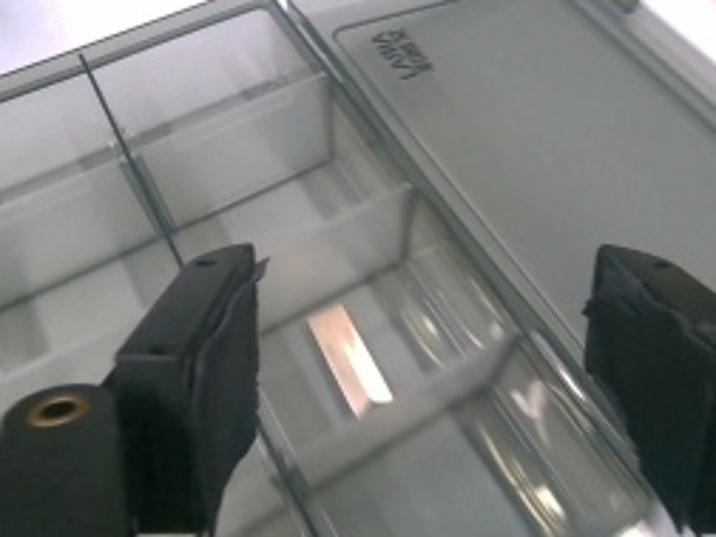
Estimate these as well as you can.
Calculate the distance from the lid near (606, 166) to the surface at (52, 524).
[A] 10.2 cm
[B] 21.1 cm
B
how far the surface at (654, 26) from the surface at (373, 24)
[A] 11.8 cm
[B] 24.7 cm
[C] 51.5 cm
A
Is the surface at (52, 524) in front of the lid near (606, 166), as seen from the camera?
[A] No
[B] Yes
B
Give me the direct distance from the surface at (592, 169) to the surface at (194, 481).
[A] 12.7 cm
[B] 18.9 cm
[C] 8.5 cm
B
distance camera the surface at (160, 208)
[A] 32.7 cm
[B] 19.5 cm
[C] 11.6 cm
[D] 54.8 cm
B
